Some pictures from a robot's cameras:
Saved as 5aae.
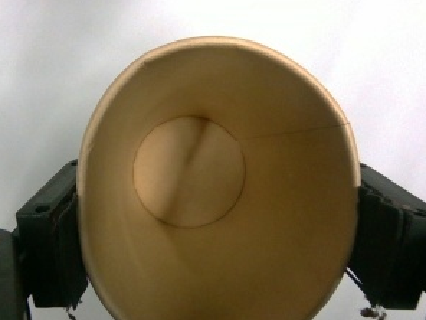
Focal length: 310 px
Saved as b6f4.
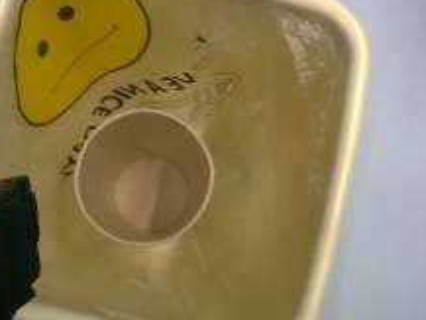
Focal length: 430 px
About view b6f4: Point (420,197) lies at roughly 13 inches from the camera.
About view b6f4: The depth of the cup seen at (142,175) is 12 inches.
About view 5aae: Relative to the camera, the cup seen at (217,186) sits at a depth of 6 inches.
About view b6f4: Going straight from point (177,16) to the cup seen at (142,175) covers 5 inches.
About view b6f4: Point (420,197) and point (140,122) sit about 9 inches from each other.
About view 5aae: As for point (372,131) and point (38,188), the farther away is point (372,131).
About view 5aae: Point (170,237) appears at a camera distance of 5 inches.
